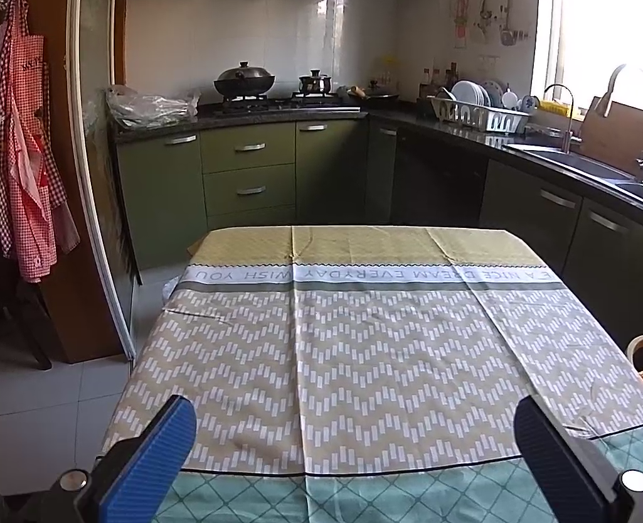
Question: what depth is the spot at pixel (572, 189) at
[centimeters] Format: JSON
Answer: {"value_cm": 90.3}

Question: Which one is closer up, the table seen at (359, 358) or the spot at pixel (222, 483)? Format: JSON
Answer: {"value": "spot at pixel (222, 483)"}

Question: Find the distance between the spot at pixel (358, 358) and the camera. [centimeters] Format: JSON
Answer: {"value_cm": 39.2}

